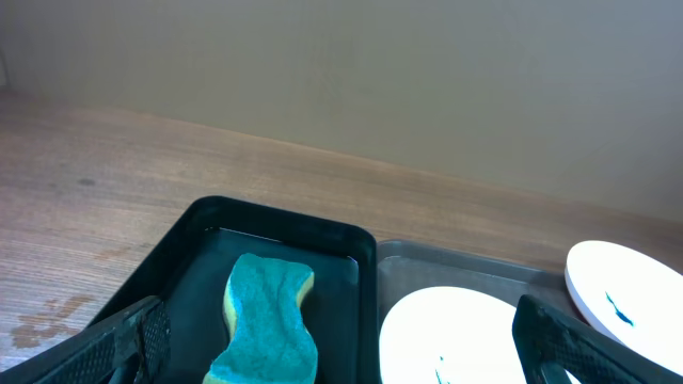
Query: alignment move for the sponge @ x=269, y=356?
Options: 0.047 meters to the right, 0.123 meters down | 0.047 meters to the left, 0.123 meters down | 0.047 meters to the right, 0.123 meters up | 0.047 meters to the left, 0.123 meters up
Result: 0.047 meters to the left, 0.123 meters down
Query: Is the target, the dark grey tray @ x=416, y=266, left or right of where the fingers are?
Options: left | right
Result: right
Query: How far left or right should I steer the arm to line up with the smaller glossy black tray @ x=226, y=227?
Options: 0.122 meters to the left | 0.122 meters to the right
Result: 0.122 meters to the left
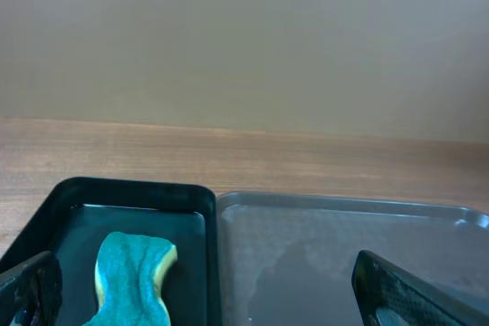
Query: Is the target, the smaller glossy black tray @ x=91, y=207, left or right of where the fingers are?
Options: right | left
Result: left
Query: How far left or right should I steer the arm to line up with the sponge @ x=136, y=258?
Options: 0.065 meters to the right | 0.065 meters to the left
Result: 0.065 meters to the left
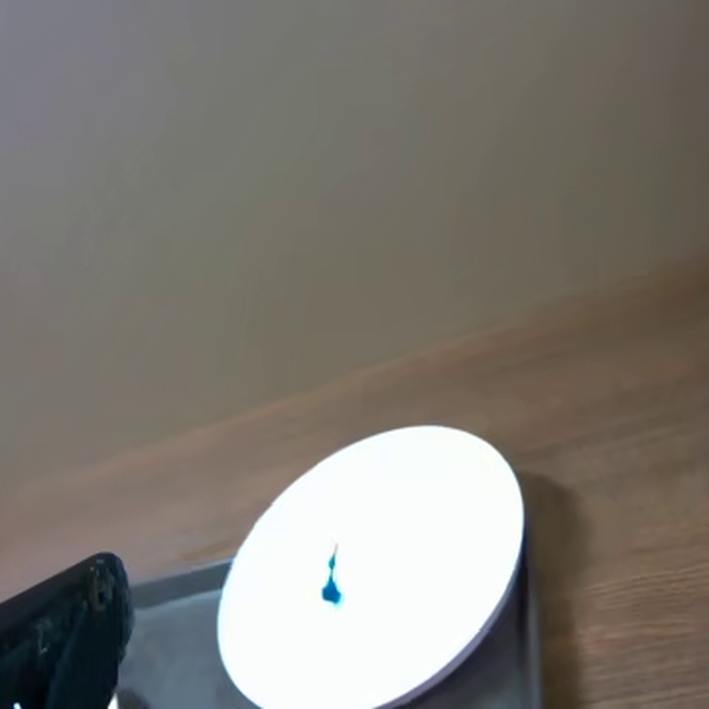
Query: Is the target, the dark grey tray @ x=174, y=676, left or right of where the fingers are?
Options: left | right
Result: left
